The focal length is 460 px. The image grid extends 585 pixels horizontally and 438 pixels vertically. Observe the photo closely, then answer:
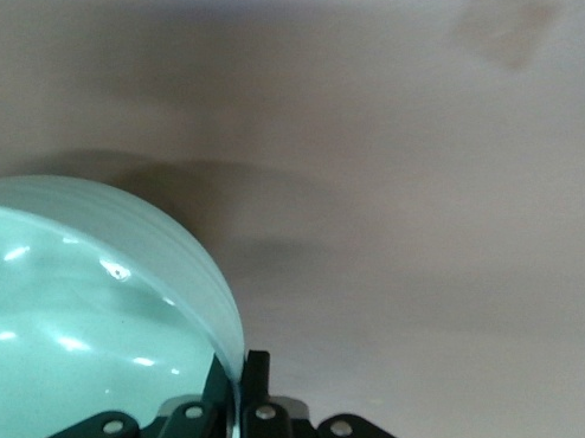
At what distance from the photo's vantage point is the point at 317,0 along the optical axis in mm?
153

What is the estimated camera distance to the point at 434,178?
0.184m

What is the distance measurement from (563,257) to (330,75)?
5.05 inches

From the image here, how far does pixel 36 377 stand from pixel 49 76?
12.2cm

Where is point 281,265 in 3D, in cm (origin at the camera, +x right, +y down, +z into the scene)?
(-0.5, 2.1, 20.6)

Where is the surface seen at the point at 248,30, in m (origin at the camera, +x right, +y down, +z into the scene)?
(-0.016, -0.066, 0.158)

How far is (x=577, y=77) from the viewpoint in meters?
0.164

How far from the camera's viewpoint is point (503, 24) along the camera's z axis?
0.512ft

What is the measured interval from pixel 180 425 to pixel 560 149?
0.540 ft

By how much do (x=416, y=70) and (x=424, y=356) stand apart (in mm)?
140

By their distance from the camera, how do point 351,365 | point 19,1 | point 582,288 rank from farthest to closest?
point 351,365 > point 582,288 > point 19,1

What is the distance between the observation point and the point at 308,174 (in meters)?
0.184

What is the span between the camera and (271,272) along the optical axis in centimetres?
20.8

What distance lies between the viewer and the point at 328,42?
16.0 centimetres

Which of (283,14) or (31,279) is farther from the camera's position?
(31,279)

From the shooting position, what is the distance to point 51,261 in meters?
0.184

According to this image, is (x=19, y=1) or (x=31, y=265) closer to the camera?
(x=19, y=1)

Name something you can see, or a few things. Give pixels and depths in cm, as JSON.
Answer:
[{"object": "bowl", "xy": [47, 316], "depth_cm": 19.0}]
